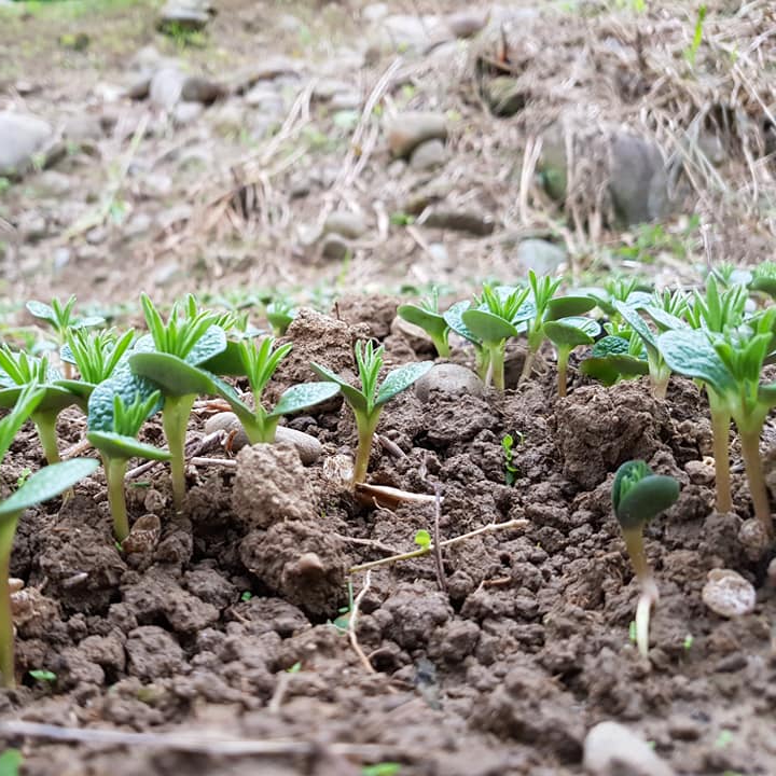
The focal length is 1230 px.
**What's the z-distance of the green stem @ x=177, y=443 from the camera? Roughly is fine. Write numbers in words.**
forty-six centimetres

**How much length does the green stem @ x=177, y=443 have? Roughly is fine. Write numbers in words.**
four centimetres

**Could you check which is nearer to the camera, the green leaf @ x=45, y=485 or the gray rock @ x=282, y=437?**
the green leaf

